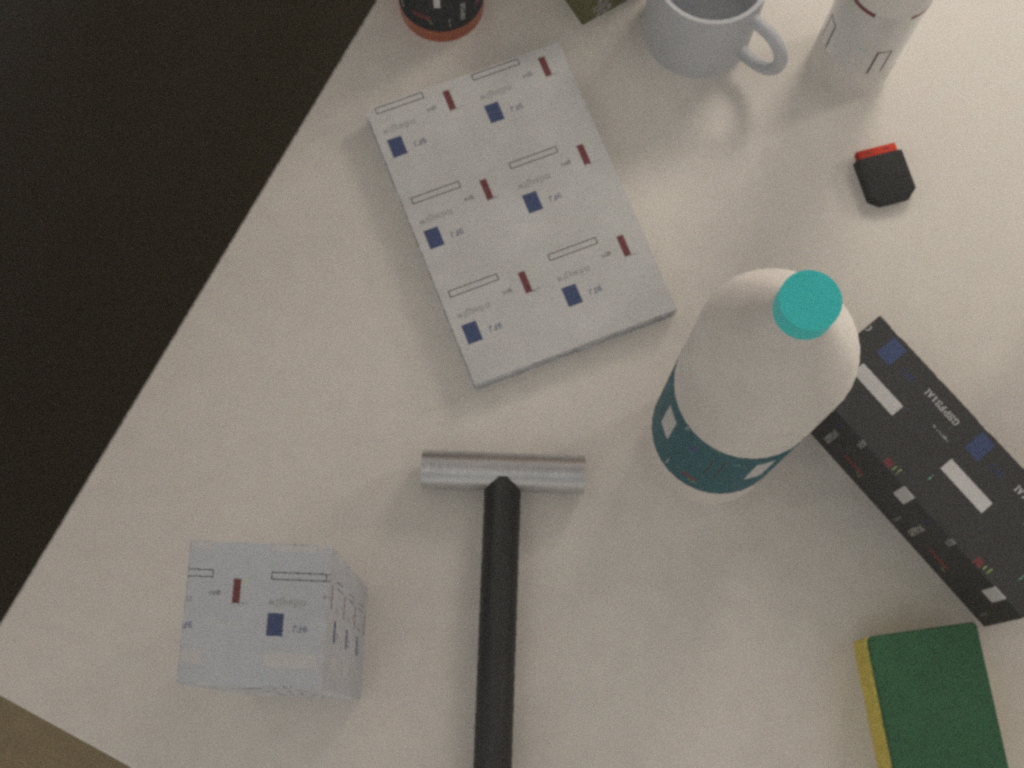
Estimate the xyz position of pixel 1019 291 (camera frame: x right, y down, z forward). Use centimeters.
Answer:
(36.5, -6.7, 95.5)

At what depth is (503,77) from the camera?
0.976m

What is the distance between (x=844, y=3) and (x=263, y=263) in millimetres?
443

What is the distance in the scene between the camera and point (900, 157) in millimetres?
969

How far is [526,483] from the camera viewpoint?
89.2cm

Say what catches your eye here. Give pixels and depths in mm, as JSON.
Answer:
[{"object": "bottle", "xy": [751, 382], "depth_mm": 671}, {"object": "box", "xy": [933, 474], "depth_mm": 850}]

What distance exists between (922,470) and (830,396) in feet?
0.664

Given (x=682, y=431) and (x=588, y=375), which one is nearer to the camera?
(x=682, y=431)

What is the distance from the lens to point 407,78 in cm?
99.3

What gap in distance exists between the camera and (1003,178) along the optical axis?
0.978 metres

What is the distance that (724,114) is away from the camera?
98.8 cm

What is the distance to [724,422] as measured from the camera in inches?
28.00

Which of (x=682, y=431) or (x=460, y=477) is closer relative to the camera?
(x=682, y=431)

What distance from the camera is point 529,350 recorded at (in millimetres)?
923

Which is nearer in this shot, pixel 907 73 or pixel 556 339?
pixel 556 339

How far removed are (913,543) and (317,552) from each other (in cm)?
42.6

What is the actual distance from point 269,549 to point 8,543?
0.610 m

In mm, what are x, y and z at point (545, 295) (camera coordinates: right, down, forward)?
(24, -62, 933)
